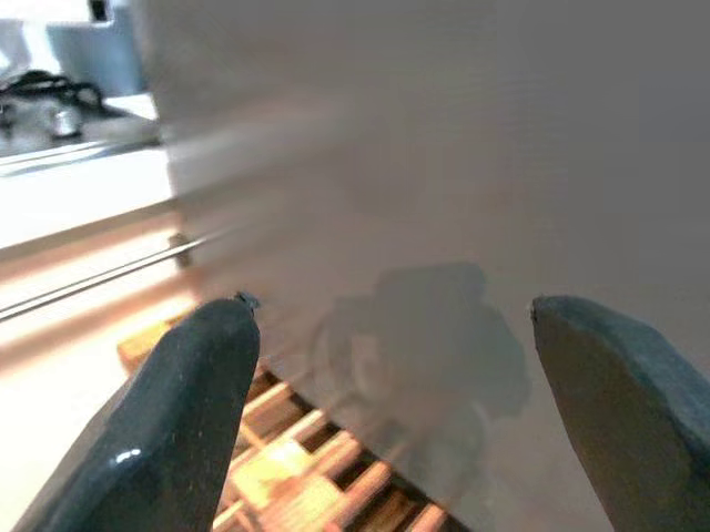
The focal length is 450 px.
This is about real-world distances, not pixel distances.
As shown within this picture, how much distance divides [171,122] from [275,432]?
259mm

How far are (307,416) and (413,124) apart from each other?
9.92 inches

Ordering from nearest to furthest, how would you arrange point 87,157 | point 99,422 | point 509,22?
point 99,422 < point 509,22 < point 87,157

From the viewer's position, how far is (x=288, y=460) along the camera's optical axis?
0.321 metres

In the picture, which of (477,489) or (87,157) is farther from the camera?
(87,157)

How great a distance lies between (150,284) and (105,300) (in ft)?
0.132

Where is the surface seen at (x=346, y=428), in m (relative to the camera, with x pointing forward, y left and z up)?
(0.350, 0.008, -0.126)

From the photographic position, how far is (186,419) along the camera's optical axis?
6.3 cm

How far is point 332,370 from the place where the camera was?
0.335 meters

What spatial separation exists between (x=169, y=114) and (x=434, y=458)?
1.056 ft

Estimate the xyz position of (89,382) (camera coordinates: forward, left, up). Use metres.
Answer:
(0.435, 0.257, -0.114)

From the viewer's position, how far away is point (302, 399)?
15.14 inches

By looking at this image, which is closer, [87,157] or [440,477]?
[440,477]

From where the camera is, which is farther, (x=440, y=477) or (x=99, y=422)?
(x=440, y=477)

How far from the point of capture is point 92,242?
37.5 centimetres

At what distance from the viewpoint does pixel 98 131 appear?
40.3cm

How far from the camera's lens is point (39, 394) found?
15.93 inches

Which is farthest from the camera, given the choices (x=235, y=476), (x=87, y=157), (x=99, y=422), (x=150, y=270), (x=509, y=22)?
(x=150, y=270)

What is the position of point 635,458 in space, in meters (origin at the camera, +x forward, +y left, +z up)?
(0.067, -0.042, -0.029)

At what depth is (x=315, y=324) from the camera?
32.6 centimetres

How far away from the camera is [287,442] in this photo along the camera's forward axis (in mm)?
331

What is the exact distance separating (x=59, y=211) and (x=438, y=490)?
0.342 meters
